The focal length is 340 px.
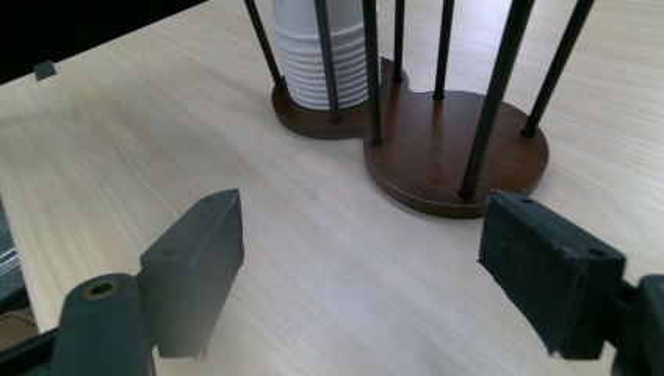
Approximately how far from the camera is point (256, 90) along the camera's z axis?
0.986 ft

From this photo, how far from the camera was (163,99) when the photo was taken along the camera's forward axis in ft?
1.024

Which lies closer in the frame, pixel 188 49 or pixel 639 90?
pixel 639 90

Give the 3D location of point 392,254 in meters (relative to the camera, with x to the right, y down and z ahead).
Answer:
(0.031, 0.034, 0.173)

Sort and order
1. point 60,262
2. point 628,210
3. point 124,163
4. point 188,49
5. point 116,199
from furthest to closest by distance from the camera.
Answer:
point 188,49, point 124,163, point 116,199, point 60,262, point 628,210

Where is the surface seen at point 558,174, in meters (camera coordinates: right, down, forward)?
(0.130, -0.007, 0.194)

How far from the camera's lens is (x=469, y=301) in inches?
5.97

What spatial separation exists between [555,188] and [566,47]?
73mm

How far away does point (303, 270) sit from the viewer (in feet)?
0.569

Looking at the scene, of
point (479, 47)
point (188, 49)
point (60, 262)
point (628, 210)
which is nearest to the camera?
point (628, 210)

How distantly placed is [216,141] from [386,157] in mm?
131

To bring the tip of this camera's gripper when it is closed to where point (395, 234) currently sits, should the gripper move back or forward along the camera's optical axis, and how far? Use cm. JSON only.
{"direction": "forward", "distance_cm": 6.9}

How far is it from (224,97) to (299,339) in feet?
0.732

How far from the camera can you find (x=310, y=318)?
15.6 centimetres

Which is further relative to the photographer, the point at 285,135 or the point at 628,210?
the point at 285,135

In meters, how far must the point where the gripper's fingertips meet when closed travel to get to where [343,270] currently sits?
0.068

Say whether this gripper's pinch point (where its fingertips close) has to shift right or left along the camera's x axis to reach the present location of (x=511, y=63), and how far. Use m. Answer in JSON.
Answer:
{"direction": "right", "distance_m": 0.054}

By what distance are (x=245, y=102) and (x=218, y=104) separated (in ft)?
0.080

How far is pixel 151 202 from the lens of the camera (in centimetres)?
22.1

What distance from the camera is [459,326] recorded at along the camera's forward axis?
5.71 inches

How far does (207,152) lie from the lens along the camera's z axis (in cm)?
25.0

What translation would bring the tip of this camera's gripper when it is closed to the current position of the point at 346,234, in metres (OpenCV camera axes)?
(0.000, 0.019, 0.072)

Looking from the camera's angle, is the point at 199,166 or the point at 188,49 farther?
the point at 188,49

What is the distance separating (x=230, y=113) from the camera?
0.281 metres

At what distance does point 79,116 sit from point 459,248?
342mm

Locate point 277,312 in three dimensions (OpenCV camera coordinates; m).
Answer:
(-0.025, 0.059, 0.160)

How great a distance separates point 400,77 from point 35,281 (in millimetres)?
266
